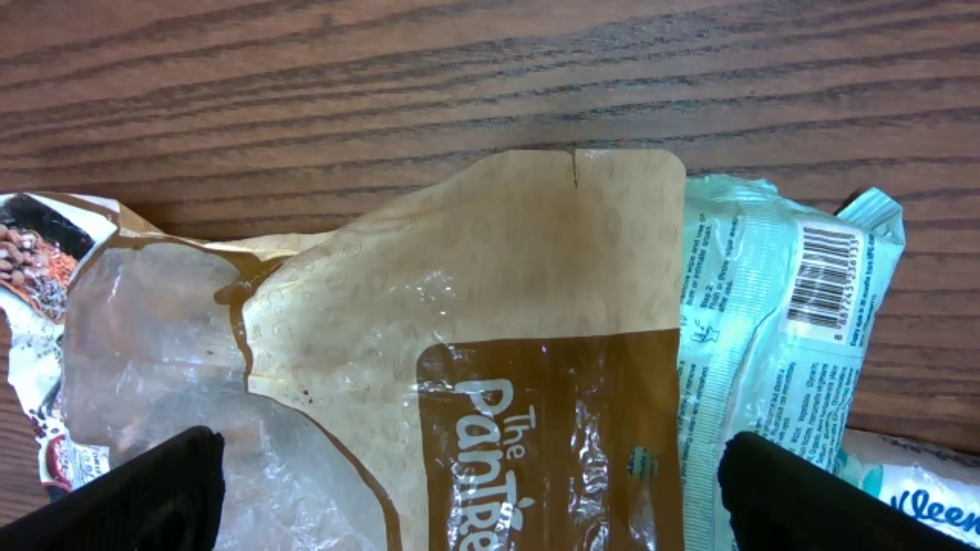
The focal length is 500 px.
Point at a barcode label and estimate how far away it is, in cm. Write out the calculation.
Position in the image: (818, 320)
Endpoints: (815, 339), (834, 224)
Size in pixels = √((834 - 815)² + (339 - 224)²) = 117 px
Physical size ≈ 2.9 cm
Depth = focal length · physical size / size in pixels = 500 · 2.9 / 117 = 12.4 cm
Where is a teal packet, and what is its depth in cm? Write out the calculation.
Position in the image: (790, 265)
Endpoints: (678, 362), (859, 370)
Size in pixels = √((859 - 678)² + (370 - 362)²) = 181 px
Physical size ≈ 4.3 cm
Depth = focal length · physical size / size in pixels = 500 · 4.3 / 181 = 11.9 cm
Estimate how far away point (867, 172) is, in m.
0.14
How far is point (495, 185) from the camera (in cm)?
11.5
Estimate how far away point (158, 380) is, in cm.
14.6
